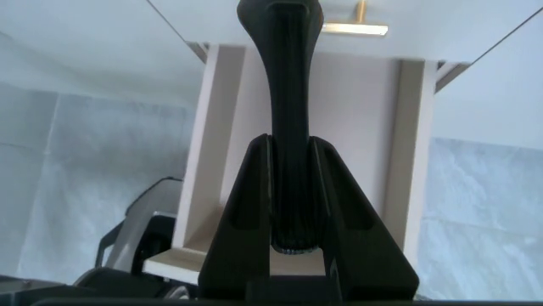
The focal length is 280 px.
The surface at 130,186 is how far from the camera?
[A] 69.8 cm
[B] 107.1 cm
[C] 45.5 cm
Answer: [B] 107.1 cm
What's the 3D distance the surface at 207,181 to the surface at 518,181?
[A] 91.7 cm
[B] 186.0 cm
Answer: [A] 91.7 cm
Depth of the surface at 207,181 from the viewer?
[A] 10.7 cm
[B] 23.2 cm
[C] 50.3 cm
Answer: [C] 50.3 cm
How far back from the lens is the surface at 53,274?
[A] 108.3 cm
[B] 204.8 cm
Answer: [A] 108.3 cm
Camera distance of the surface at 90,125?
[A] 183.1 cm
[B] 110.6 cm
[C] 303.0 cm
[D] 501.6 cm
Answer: [B] 110.6 cm
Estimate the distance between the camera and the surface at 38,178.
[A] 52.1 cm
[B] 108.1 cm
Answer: [B] 108.1 cm
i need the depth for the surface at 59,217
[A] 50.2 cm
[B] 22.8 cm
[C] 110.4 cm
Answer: [C] 110.4 cm
